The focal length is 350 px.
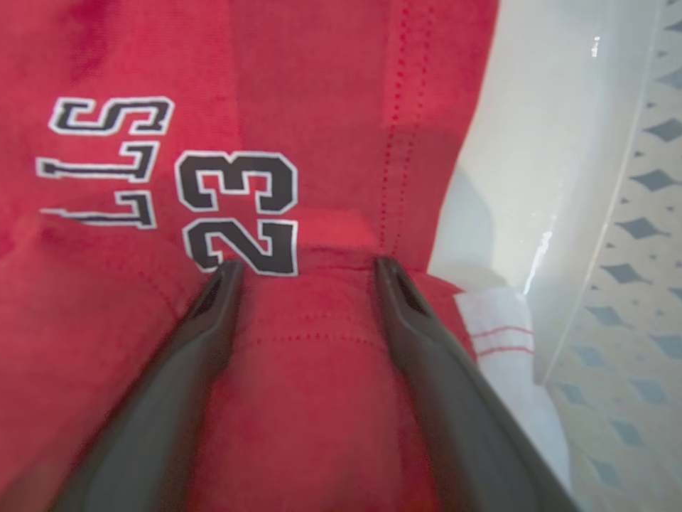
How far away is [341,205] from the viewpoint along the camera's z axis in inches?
4.05

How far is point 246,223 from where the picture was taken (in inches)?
3.97

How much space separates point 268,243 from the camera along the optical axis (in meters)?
0.103

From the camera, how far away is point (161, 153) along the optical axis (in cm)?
9.5

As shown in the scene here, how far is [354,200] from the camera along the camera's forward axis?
103 millimetres

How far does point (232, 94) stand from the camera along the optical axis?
0.094 metres

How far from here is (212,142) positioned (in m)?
0.096

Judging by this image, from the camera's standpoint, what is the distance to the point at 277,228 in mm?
102
